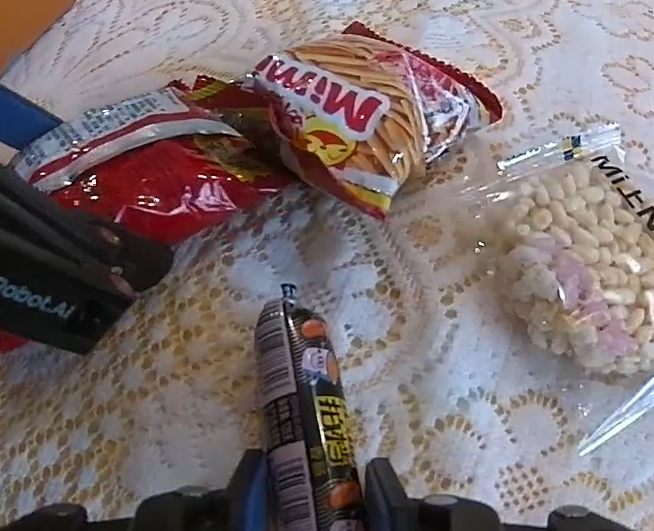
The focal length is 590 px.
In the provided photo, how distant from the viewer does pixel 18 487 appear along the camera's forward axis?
163mm

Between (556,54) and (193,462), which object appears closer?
(193,462)

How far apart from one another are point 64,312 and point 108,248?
0.114 feet

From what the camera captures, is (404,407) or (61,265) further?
(404,407)

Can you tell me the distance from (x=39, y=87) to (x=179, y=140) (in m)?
0.130

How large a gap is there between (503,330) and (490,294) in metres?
0.013

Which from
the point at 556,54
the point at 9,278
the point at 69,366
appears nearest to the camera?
the point at 9,278

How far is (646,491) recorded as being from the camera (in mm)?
156

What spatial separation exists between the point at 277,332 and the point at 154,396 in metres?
0.055

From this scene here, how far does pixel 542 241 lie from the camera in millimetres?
182

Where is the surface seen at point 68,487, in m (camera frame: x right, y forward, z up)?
(-0.079, 0.163, -0.066)

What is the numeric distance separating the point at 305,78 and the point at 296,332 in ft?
0.278

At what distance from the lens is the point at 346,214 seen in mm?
214

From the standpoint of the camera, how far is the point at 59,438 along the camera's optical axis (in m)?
0.172

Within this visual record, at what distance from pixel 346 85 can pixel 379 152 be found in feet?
0.084

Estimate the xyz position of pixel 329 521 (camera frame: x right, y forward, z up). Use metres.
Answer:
(0.001, 0.123, -0.055)

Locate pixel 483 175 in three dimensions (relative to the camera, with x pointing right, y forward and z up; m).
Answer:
(0.059, 0.224, 0.035)

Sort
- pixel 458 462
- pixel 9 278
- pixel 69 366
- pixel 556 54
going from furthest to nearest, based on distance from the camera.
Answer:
1. pixel 556 54
2. pixel 69 366
3. pixel 458 462
4. pixel 9 278

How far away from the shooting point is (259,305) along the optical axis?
197mm

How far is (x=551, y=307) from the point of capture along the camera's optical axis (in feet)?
0.569

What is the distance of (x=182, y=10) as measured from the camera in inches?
11.87

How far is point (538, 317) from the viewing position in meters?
0.176

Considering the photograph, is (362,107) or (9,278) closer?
(9,278)
